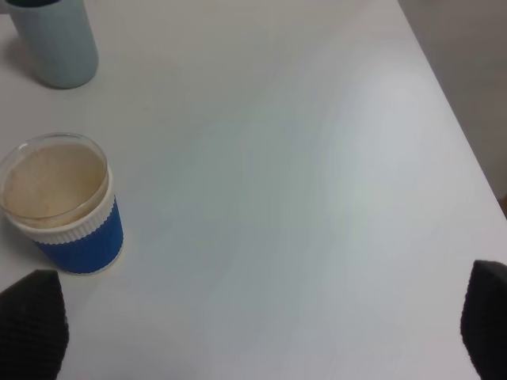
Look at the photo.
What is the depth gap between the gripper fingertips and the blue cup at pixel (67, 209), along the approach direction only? 19.0 cm ahead.
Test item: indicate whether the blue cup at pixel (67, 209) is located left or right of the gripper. Pretty sure it's left.
